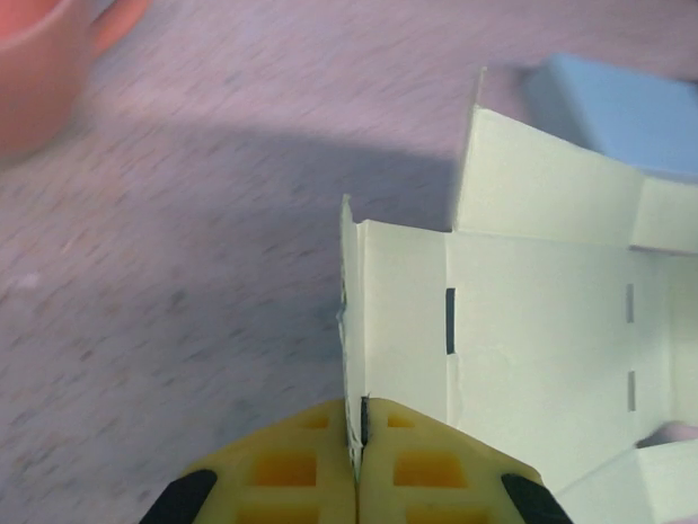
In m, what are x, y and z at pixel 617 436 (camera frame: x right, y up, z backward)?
(0.122, -0.079, -0.196)

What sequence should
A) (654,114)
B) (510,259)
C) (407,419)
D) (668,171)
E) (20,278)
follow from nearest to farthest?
1. (407,419)
2. (510,259)
3. (20,278)
4. (668,171)
5. (654,114)

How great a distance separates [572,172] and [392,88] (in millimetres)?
172

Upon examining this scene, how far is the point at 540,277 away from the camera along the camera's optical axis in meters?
0.16

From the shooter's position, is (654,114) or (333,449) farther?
(654,114)

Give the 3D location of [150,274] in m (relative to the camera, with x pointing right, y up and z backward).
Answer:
(-0.087, -0.005, -0.192)

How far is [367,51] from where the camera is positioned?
312mm

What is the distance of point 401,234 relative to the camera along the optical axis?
0.378 ft

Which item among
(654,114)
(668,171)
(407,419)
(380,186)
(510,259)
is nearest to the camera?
(407,419)

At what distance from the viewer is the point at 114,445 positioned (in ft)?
0.52

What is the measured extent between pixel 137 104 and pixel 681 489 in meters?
0.34

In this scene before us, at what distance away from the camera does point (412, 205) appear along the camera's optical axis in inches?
10.22

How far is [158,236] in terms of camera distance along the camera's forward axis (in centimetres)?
20.1

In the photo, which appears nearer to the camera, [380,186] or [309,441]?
[309,441]

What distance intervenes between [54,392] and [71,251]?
0.06m

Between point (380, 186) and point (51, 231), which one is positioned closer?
point (51, 231)

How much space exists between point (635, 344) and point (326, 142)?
19.5 cm

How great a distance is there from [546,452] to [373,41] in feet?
0.94

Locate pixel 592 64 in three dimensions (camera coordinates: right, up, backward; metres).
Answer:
(0.182, 0.147, -0.324)

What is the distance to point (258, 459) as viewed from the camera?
0.07m

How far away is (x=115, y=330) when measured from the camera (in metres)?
0.18

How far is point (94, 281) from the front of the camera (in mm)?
183

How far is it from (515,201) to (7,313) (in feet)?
0.63
